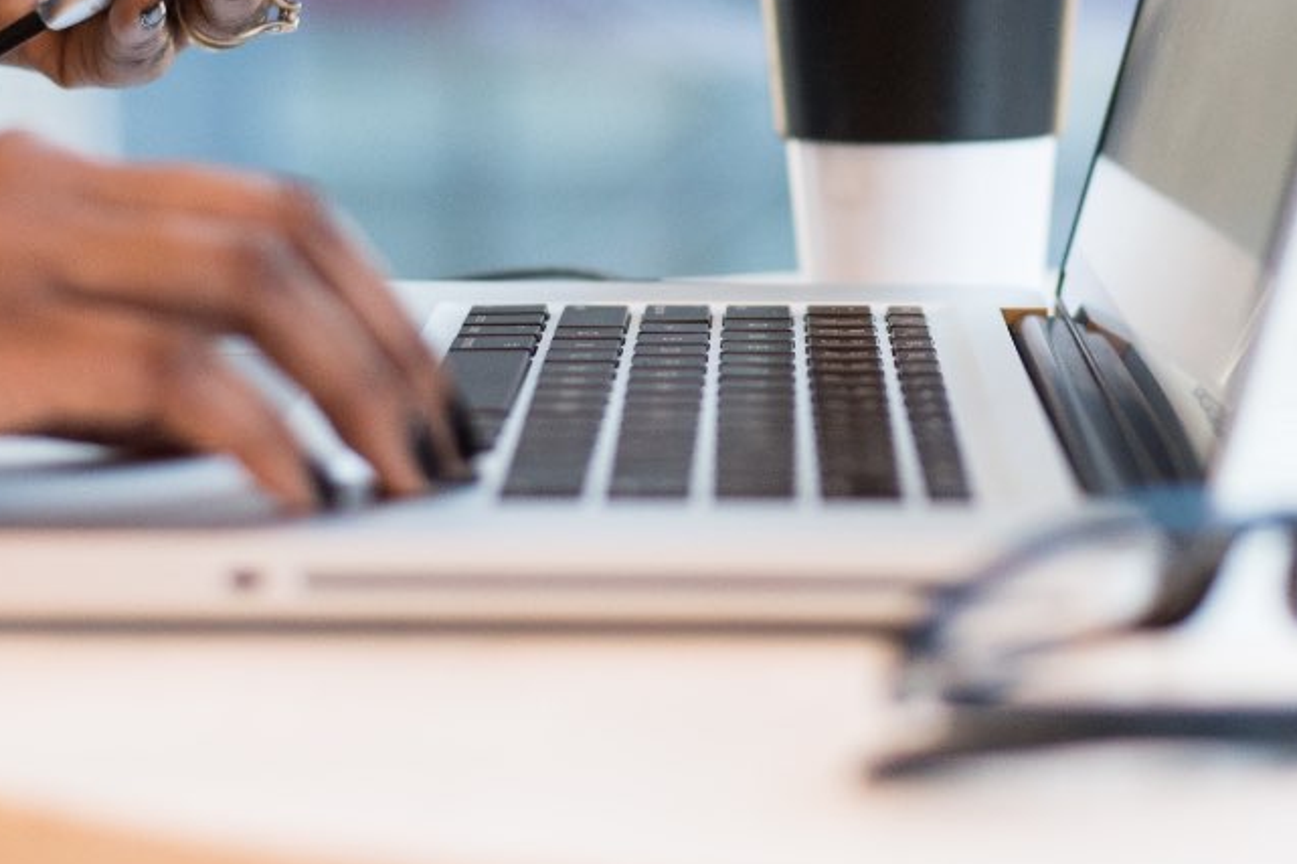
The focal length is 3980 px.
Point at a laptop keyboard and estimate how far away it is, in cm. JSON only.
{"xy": [709, 401], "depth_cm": 71.8}
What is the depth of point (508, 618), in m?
0.628
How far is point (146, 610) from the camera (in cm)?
62.7
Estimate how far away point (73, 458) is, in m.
0.677
